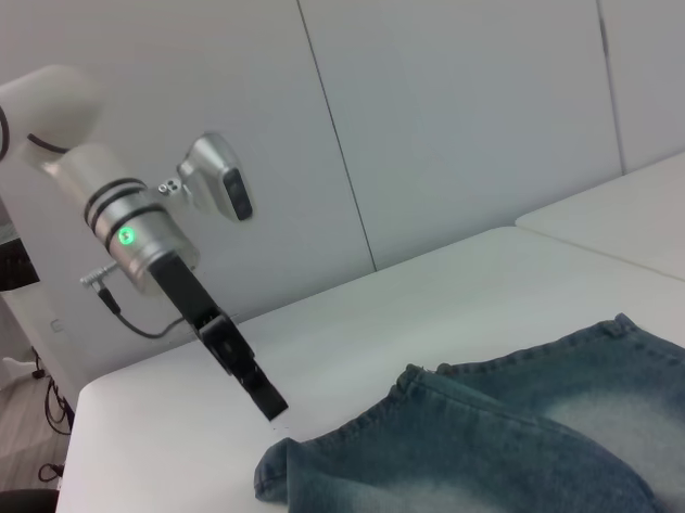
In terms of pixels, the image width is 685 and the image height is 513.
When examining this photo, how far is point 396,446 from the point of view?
0.493 metres

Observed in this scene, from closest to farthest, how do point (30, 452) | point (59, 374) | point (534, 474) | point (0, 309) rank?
point (534, 474), point (59, 374), point (30, 452), point (0, 309)

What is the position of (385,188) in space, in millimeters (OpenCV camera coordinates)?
(57, -90, 865)

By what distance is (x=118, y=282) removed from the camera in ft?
2.643

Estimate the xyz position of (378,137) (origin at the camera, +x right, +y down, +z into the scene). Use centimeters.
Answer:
(4.6, -15.3, 84.3)

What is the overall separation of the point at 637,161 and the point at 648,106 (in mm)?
76

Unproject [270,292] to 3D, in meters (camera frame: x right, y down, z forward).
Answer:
(-0.094, 0.047, 0.866)

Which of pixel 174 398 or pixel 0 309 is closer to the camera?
pixel 174 398

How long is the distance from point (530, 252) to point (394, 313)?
18.7 centimetres

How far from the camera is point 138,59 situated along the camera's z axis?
74.6cm

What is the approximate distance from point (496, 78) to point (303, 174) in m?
0.282

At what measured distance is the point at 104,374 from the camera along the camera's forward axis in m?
0.833

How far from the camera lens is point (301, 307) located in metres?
0.833

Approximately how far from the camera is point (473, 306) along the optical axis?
686mm

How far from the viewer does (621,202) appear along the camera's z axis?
845mm

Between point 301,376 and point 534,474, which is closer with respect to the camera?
point 534,474

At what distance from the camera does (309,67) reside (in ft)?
2.615

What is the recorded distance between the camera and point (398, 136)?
849mm

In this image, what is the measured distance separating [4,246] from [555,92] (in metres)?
1.297

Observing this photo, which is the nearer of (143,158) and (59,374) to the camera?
(143,158)

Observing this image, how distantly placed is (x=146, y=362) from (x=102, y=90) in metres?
0.326

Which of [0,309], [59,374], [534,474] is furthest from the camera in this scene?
[0,309]

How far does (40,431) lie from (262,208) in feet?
6.472
